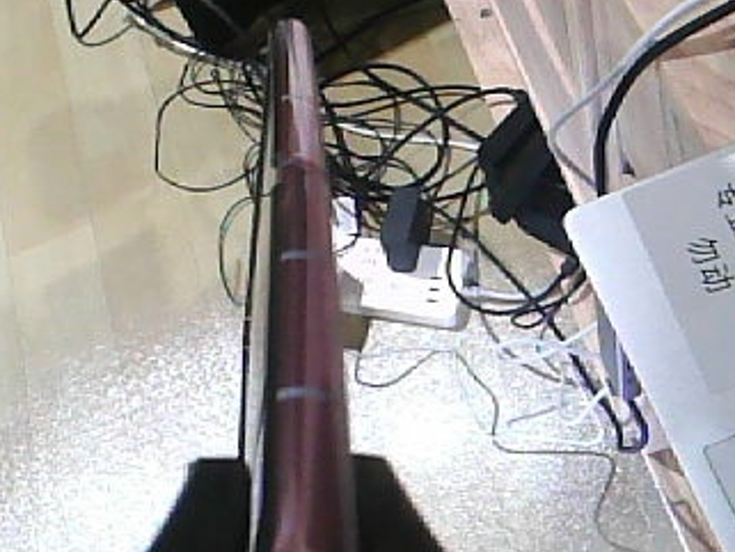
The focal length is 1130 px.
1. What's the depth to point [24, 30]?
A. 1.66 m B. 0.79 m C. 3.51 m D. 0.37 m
A
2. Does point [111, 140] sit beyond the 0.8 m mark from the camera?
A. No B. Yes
B
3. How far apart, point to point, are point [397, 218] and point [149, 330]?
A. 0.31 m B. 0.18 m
A
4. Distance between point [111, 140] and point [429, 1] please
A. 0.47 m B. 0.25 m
A
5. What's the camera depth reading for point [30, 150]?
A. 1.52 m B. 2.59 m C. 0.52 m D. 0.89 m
A
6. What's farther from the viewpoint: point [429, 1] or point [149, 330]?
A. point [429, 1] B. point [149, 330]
A
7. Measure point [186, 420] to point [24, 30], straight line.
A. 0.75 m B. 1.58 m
A
